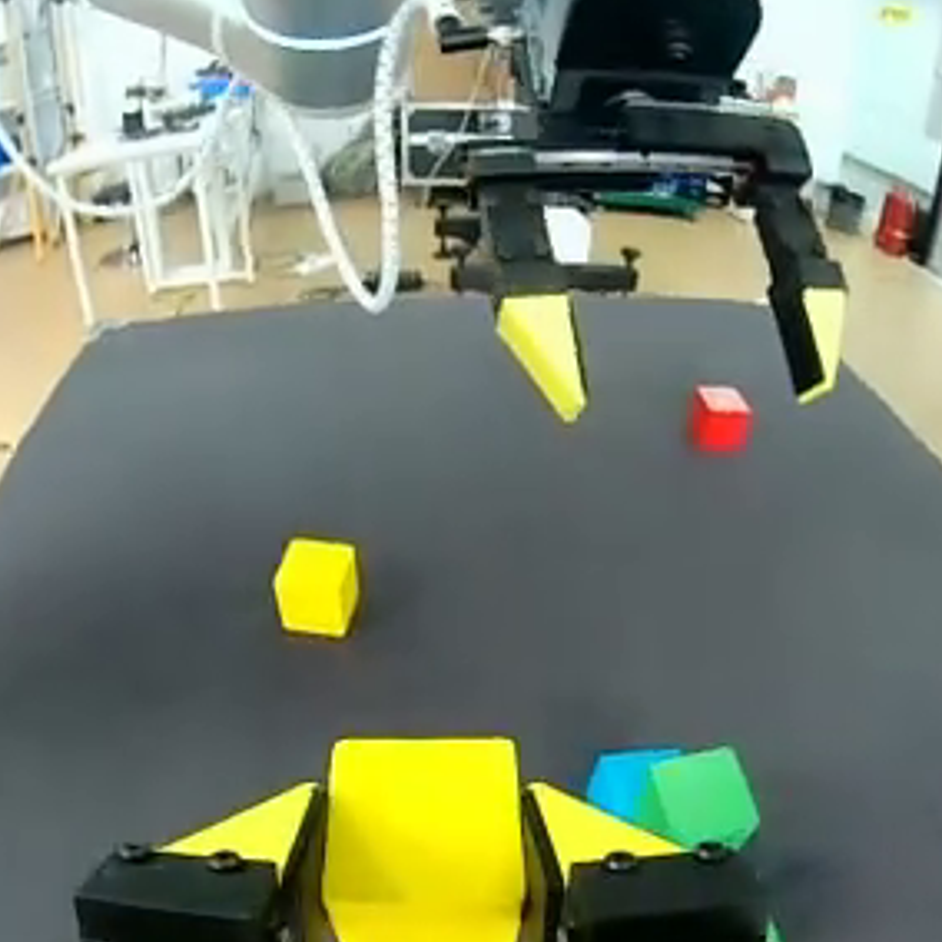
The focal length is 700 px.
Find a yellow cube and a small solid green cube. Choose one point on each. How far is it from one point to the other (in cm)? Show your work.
Yellow cube: pixel (313, 582), depth ~ 30.4 cm
Small solid green cube: pixel (698, 797), depth ~ 19.3 cm
Difference across the image ~ 14.7 cm
Depth difference = 30.4 - 19.3 = 11.1 cm
Straight-line distance = sqrt(difference across the image**2 + depth difference**2) = sqrt(14.7**2 + 11.1**2) = 18.4 cm
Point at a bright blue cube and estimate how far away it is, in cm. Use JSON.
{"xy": [615, 787], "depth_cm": 22.9}
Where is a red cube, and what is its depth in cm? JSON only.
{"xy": [718, 429], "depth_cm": 43.0}
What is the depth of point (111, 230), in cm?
339.5
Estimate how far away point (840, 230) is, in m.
3.65
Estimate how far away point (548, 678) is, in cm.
30.2
